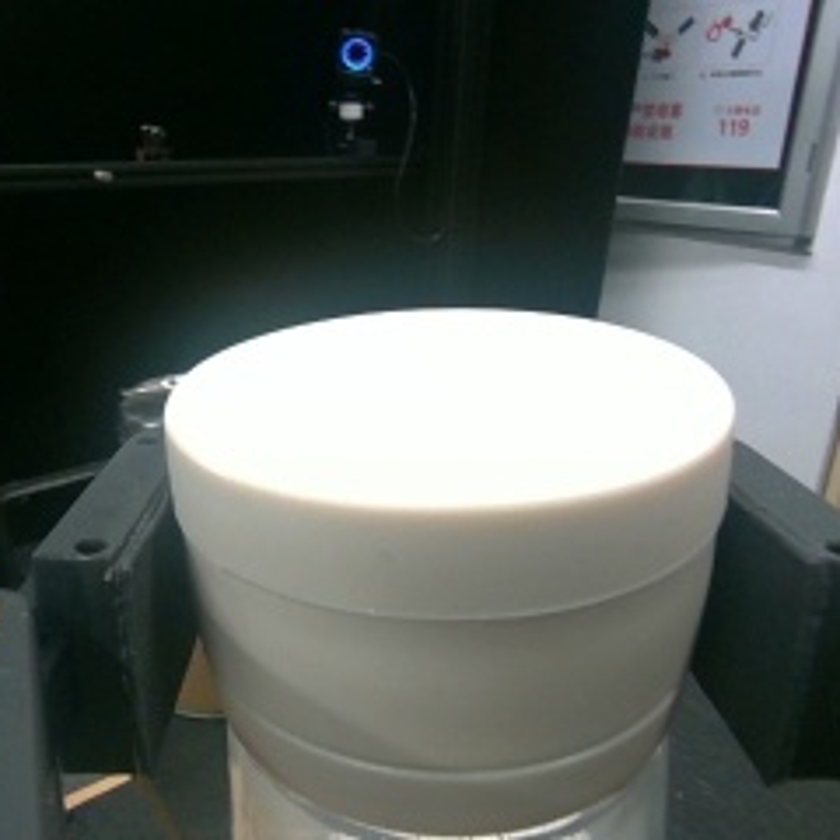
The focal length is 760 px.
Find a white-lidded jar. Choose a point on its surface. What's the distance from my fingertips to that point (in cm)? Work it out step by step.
Where the fingertips would meet: pixel (419, 464), depth ≈ 11.2 cm
White-lidded jar: pixel (453, 509), depth ≈ 5.5 cm
Ahead = object depth − fingertip depth = 5.5 − 11.2 = -5.7 cm
Right of the fingertips ≈ -0.2 cm
Down from the fingertips ≈ 0.0 cm
Total distance = √(ahead² + right² + down²) = √((-5.7)² + (-0.2)² + 0.0²) = 5.7 cm
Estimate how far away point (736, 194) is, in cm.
132.1
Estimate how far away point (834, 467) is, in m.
1.320
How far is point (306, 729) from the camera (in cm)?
6.6
